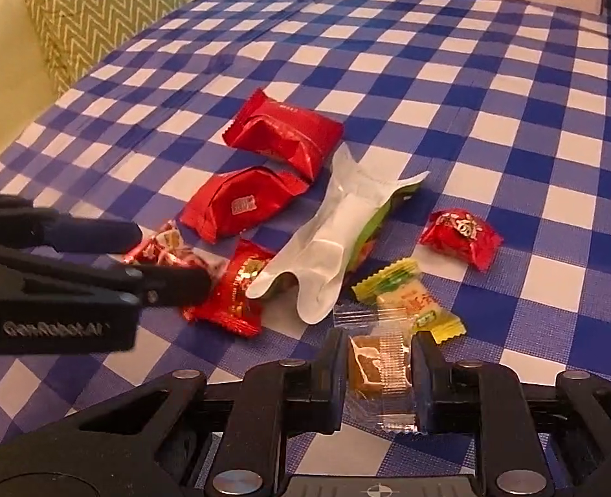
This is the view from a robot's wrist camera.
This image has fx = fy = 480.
depth reading for the surface at column 521, row 153 ... 27 cm
est. distance the surface at column 125, row 208 to the surface at column 521, row 153 ... 25 cm
measured depth of the surface at column 509, row 131 ... 28 cm
